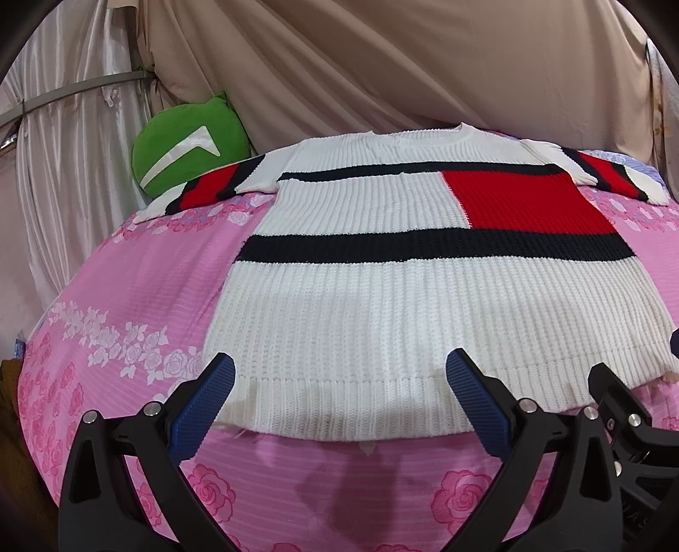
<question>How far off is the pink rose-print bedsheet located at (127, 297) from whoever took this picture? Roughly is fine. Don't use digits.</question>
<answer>Ten inches.</answer>
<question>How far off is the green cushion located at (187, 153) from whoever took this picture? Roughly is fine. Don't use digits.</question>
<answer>Twenty-one inches.</answer>
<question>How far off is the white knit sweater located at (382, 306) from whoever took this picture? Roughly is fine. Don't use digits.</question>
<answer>Seven inches.</answer>
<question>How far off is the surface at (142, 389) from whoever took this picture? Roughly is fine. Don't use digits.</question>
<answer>Six inches.</answer>
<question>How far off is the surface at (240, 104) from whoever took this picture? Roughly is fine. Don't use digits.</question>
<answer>Twenty-one inches.</answer>
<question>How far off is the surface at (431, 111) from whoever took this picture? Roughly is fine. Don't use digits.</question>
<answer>Nineteen inches.</answer>
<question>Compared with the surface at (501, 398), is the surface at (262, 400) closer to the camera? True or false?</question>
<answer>False.</answer>
